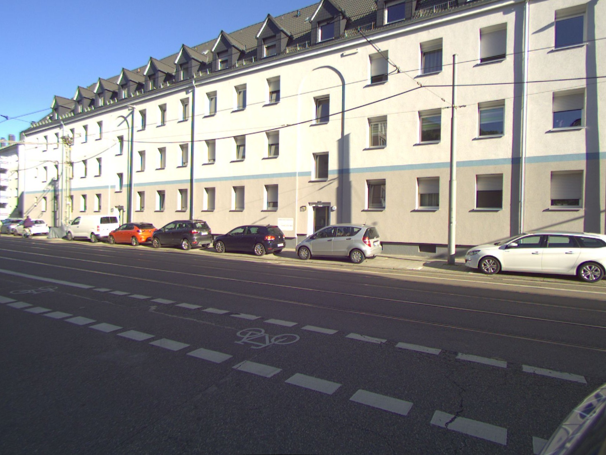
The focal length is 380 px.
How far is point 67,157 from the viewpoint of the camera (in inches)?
1232

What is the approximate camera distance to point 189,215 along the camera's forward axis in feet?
84.7

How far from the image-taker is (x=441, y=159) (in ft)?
57.5

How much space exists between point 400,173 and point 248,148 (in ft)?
31.4

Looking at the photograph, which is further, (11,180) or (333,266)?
(11,180)

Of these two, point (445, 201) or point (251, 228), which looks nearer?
point (445, 201)

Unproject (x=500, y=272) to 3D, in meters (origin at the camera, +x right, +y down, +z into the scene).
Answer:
(6.74, 1.47, 13.30)

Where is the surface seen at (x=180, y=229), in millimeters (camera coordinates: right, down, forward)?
(-7028, 116, 21167)

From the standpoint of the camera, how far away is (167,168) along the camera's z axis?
27.1 meters

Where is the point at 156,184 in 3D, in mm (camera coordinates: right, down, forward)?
(-11039, -3107, 27744)

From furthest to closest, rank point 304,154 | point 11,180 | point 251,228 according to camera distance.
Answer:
point 11,180
point 304,154
point 251,228

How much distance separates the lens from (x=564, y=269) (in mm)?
12316

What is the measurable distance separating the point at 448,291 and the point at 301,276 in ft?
12.6

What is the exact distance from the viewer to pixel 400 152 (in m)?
18.4

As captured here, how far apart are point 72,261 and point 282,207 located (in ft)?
37.6

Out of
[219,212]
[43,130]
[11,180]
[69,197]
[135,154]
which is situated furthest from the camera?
[11,180]

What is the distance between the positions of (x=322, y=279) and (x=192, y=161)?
1833 centimetres

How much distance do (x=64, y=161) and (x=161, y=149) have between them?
10.3 meters

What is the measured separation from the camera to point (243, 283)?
30.7ft

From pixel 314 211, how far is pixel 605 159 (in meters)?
12.7

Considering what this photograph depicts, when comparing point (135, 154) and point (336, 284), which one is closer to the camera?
point (336, 284)

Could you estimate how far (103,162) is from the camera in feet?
104

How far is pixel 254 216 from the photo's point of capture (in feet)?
75.1
